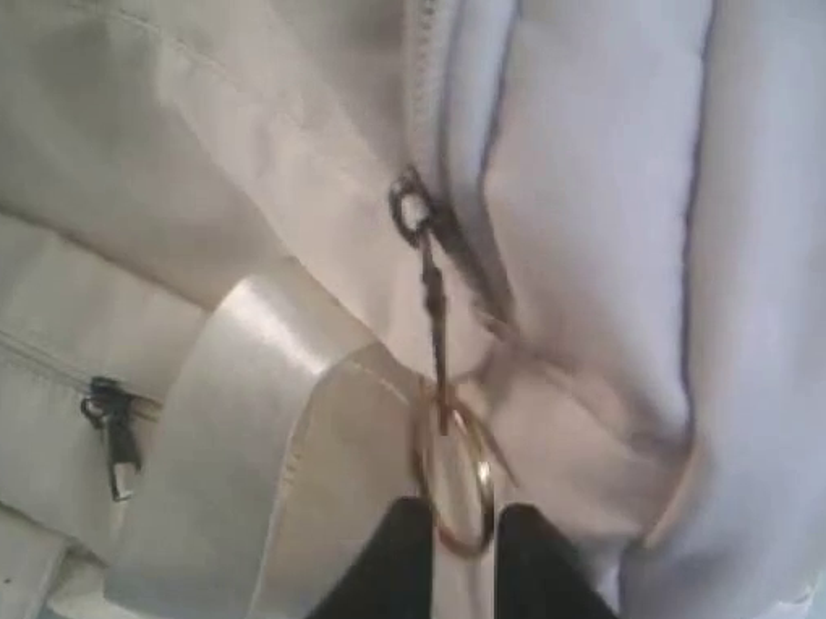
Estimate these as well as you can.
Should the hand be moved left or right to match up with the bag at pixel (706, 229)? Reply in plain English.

From the hand's current position, the bag at pixel (706, 229) is to the right.

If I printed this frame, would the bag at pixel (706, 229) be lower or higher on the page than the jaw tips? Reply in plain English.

The bag at pixel (706, 229) is higher in the frame.

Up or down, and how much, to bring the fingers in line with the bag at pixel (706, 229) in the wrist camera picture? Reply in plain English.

On the wrist cam picture, the bag at pixel (706, 229) is away from where the fingers aim, vertically, by 3.9cm up.

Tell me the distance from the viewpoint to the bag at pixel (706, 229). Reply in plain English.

The scene depth at the bag at pixel (706, 229) is 15.6cm.

